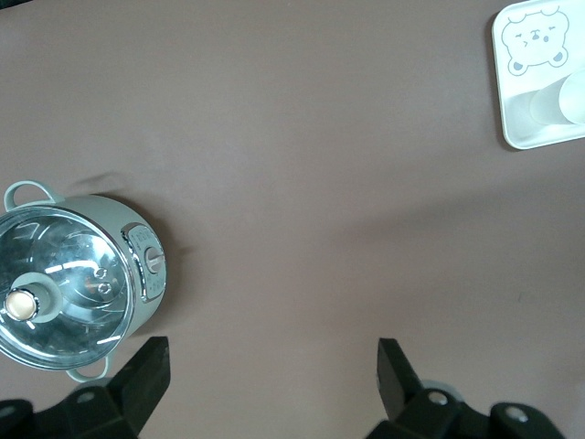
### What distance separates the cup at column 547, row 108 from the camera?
The distance between the lens and the cup at column 547, row 108 is 0.53 m.

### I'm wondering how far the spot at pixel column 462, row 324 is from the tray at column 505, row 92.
The distance separating the tray at column 505, row 92 and the spot at pixel column 462, row 324 is roughly 0.40 m.

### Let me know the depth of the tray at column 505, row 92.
The tray at column 505, row 92 lies at roughly 0.56 m from the camera.

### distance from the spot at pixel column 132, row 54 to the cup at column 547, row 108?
From the spot at pixel column 132, row 54 to the cup at column 547, row 108 it is 0.65 m.

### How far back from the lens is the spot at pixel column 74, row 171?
From the lens, the spot at pixel column 74, row 171 is about 0.60 m away.

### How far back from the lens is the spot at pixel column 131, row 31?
Seen from the camera, the spot at pixel column 131, row 31 lies at a depth of 0.57 m.

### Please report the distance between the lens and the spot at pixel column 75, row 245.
The camera sees the spot at pixel column 75, row 245 at a depth of 0.55 m.

